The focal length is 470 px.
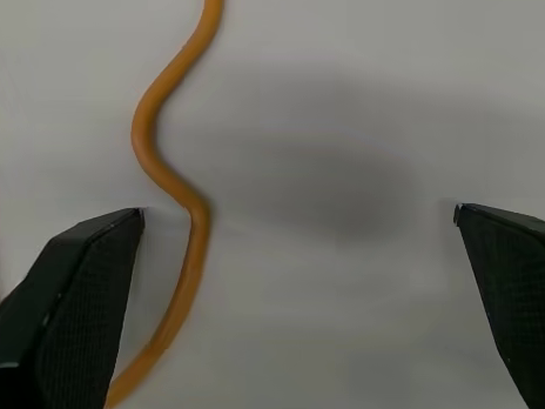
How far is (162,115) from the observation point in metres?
0.101

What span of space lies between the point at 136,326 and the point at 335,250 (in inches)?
1.85

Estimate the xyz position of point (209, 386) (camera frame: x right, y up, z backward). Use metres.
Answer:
(-0.014, -0.039, -0.102)

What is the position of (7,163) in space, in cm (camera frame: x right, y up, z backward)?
(-5.7, 0.9, -9.7)

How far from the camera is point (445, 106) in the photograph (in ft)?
0.358

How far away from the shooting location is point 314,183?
105 mm

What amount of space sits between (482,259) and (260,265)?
4.5cm

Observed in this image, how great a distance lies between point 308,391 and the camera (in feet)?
0.343

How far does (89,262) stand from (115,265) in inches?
0.41

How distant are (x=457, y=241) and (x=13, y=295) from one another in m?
0.093

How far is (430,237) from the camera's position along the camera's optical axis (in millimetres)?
110

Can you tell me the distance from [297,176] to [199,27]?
0.132 feet

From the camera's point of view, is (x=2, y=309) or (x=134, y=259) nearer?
(x=2, y=309)

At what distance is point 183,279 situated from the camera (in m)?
0.101

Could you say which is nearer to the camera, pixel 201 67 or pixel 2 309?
pixel 2 309

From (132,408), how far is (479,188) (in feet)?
0.304

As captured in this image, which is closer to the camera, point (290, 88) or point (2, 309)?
point (2, 309)

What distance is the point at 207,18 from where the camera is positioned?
102mm

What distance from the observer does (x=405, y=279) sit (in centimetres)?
10.9

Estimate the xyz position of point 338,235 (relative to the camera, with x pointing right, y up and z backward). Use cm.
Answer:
(1.5, -0.7, -10.7)

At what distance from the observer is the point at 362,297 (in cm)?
10.7
